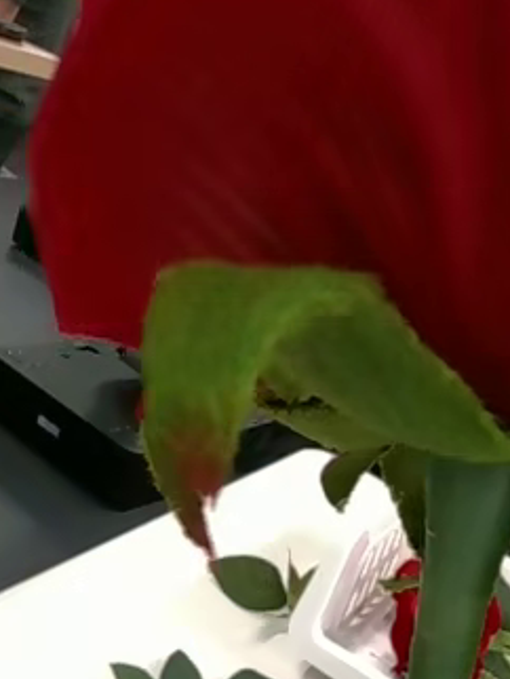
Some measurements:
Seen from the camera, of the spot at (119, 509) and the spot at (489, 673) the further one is the spot at (119, 509).
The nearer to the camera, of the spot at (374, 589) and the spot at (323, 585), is the spot at (323, 585).
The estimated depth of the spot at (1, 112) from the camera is 187.3 cm.
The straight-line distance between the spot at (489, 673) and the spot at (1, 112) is 162.7 cm.
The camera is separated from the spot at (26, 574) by 175.9 cm.
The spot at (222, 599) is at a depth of 65.8 cm.
